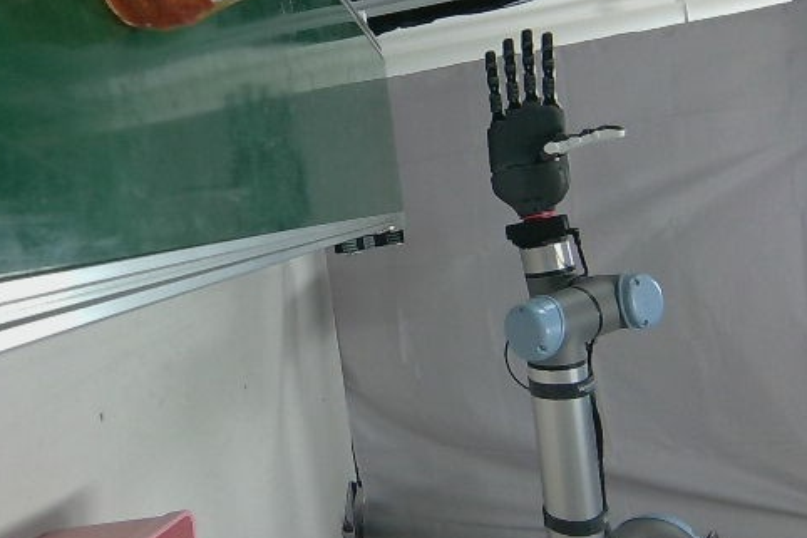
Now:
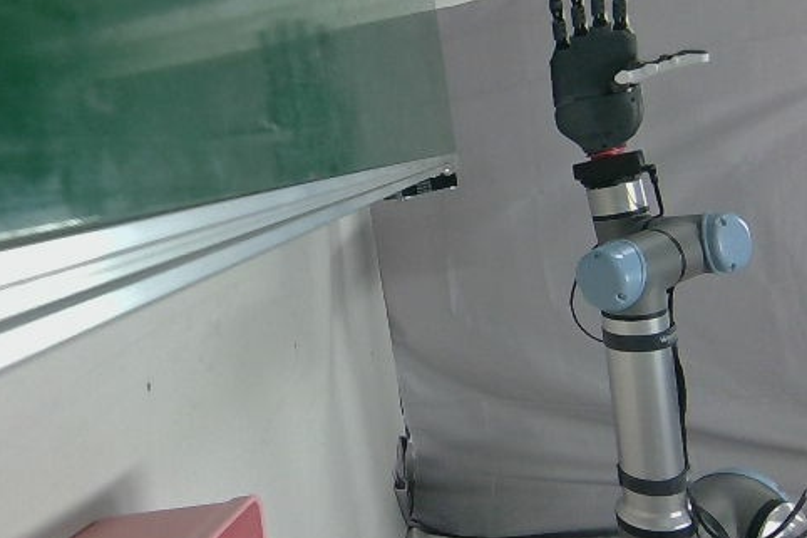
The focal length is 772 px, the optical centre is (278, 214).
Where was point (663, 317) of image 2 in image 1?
[582, 368]
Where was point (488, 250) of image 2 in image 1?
[435, 303]
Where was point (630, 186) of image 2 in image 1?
[558, 247]
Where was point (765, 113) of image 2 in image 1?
[688, 182]
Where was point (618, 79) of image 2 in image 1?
[547, 149]
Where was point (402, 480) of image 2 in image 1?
[350, 524]
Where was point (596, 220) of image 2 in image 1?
[528, 277]
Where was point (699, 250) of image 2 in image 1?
[615, 307]
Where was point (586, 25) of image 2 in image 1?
[519, 100]
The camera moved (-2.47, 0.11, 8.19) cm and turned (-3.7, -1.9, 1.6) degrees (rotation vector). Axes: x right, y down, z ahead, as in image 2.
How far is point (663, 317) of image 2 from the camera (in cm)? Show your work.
Match in image 1: (582, 368)
Lens distortion: small
Without the rotation = (582, 368) rotated by (3.7, 1.9, -1.6) degrees = (612, 310)
Disparity in x = 612 − 663 = -51 px
Pixels from centre = 612 − 278 = 334 px
Depth = (focal length × move right − pixels from centre × move ahead) ÷ disparity = (772 × (-2.47) − 334 × 8.19) ÷ (-51) = (-1906.84 − 2735.46) ÷ (-51) = -4642.3 ÷ (-51) = 91.0 cm
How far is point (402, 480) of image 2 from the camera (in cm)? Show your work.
Match in image 1: (350, 524)
Lens distortion: small
Without the rotation = (350, 524) rotated by (3.7, 1.9, -1.6) degrees = (382, 466)
Disparity in x = 382 − 402 = -20 px
Pixels from centre = 382 − 278 = 104 px
Depth = (focal length × move right − pixels from centre × move ahead) ÷ disparity = (772 × (-2.47) − 104 × 8.19) ÷ (-20) = (-1906.84 − 851.76) ÷ (-20) = -2758.6 ÷ (-20) = 137.9 cm
